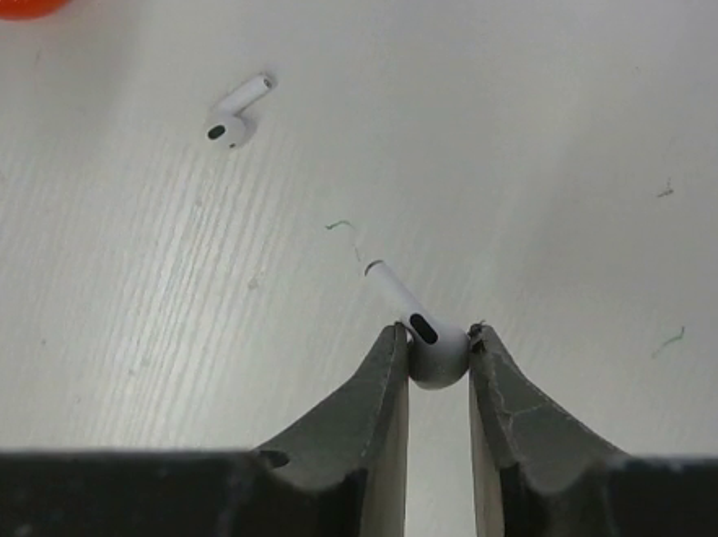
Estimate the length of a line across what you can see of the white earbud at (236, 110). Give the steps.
Actual size: about 2.8 cm
Edge pixels: (219, 145), (253, 77)
Apparent size = sqrt((253 - 219)^2 + (145 - 77)^2) = 76 px
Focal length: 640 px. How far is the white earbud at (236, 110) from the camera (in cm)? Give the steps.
Distance from the camera = focal length * actual size / apparent size = 640 * 2.8 / 76 = 23.6 cm
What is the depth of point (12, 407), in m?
0.238
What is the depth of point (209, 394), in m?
0.241
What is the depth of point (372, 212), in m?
0.236
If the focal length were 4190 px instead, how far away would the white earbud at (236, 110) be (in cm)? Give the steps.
Distance from the camera = focal length * actual size / apparent size = 4190 * 2.8 / 76 = 154.4 cm
